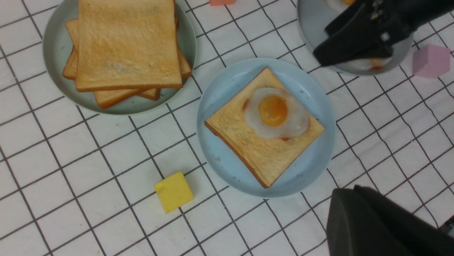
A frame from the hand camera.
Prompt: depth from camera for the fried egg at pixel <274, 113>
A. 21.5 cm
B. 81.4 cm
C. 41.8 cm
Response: C.

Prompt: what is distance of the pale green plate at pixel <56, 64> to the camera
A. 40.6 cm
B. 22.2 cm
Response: A.

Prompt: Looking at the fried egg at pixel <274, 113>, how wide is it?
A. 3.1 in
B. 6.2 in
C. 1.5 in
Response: A.

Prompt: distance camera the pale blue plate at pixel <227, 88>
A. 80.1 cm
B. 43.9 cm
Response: B.

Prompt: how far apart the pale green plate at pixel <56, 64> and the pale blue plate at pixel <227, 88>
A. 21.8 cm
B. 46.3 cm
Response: A.

